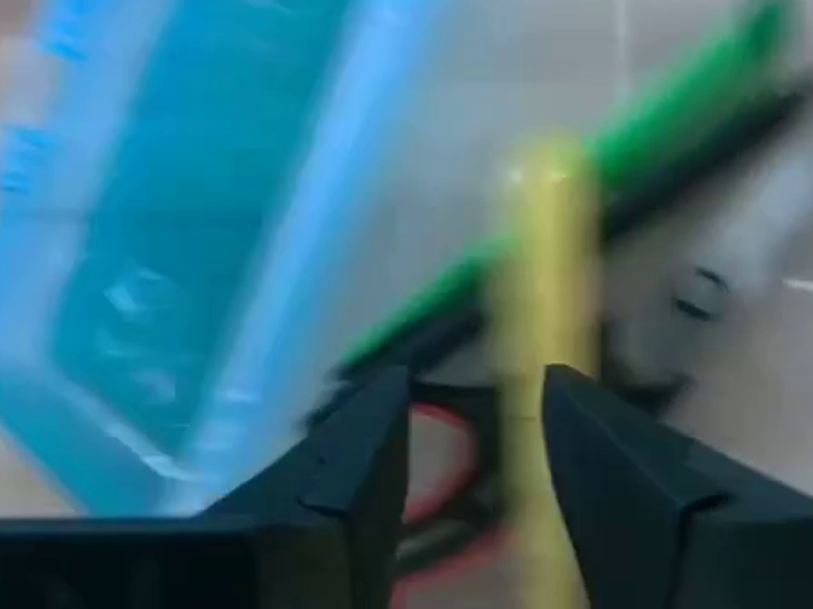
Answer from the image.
Forward distance along the approach axis, fingertips to the yellow pencil seen at (544, 282)? Give it in mm. Close to 29 millimetres.
Which way and how far, horizontally and vertically, to line the fingers up with the yellow pencil seen at (544, 282)? Give it in mm. Move 14 millimetres to the right and 13 millimetres up to align with the yellow pencil seen at (544, 282).
